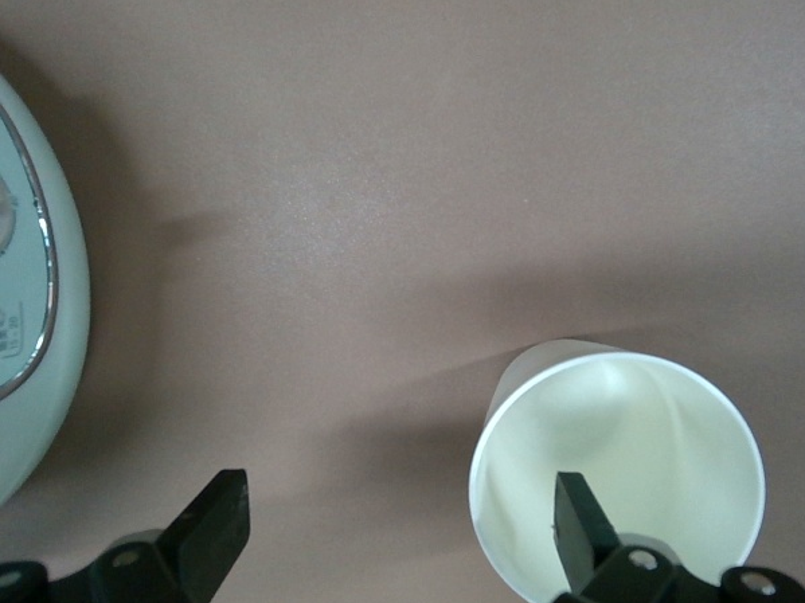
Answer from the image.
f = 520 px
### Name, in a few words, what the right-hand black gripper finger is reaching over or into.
the white cup-like container

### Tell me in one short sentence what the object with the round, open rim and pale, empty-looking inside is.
It is a white cup or similar round container.

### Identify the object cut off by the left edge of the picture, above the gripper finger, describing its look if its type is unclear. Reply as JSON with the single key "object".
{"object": "rounded pale white-green appliance-like object with a shiny silver trim ring"}

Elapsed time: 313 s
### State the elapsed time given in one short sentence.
The elapsed time is 313 s.

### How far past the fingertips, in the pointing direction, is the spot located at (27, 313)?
0.8 cm

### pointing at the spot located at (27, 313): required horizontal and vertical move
12.2 cm to the left, then 5.9 cm up

